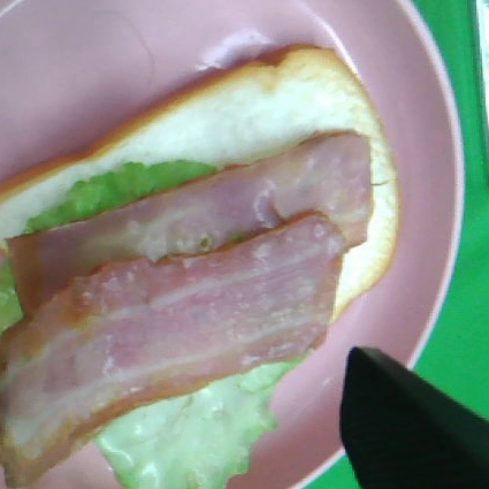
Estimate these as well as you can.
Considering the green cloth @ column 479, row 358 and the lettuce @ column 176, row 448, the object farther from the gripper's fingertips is the green cloth.
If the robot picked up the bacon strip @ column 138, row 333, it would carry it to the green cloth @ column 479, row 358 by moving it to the right in the frame.
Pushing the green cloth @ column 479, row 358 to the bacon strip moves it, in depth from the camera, closer
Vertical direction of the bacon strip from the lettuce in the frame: up
